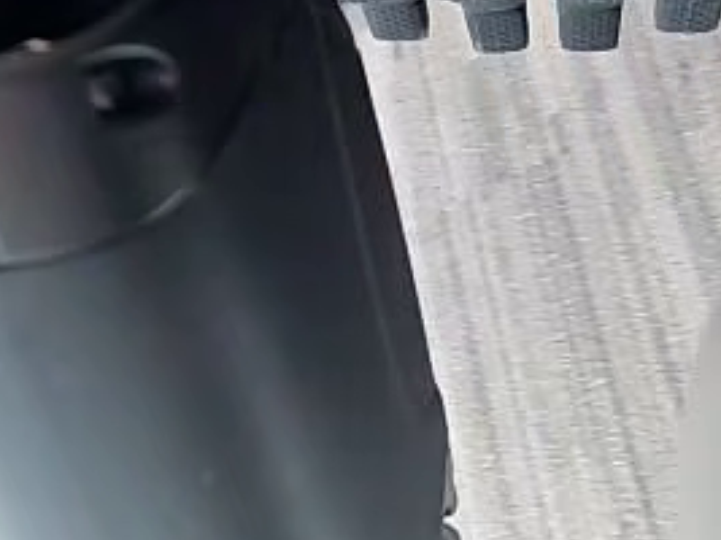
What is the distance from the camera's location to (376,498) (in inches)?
2.67

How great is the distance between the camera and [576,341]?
0.68m

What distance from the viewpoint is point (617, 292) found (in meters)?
0.66

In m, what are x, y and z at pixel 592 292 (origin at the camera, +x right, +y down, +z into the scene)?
(0.197, 0.021, 0.672)

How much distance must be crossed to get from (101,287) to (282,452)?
1.7 centimetres

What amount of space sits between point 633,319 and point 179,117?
644 mm

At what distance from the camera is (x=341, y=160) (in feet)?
0.21

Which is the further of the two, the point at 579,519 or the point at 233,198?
the point at 579,519

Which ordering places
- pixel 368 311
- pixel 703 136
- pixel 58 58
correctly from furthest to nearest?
pixel 703 136, pixel 368 311, pixel 58 58

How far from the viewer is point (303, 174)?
0.190 feet

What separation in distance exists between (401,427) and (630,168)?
633mm

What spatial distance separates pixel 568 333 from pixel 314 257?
2.144 ft

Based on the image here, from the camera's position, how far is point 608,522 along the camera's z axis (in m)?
0.65

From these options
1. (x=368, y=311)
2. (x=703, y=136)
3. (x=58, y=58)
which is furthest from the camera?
(x=703, y=136)

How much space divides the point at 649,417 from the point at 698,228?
15.5cm

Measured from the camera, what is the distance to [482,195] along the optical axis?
75.2 cm

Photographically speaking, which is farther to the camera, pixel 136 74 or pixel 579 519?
pixel 579 519

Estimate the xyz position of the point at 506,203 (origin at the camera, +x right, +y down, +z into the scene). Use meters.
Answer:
(0.134, -0.060, 0.734)

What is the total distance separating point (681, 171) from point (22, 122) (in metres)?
0.65

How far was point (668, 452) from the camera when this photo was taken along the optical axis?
62.2cm

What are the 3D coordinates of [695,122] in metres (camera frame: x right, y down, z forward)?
(0.273, -0.118, 0.621)

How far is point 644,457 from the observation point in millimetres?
635
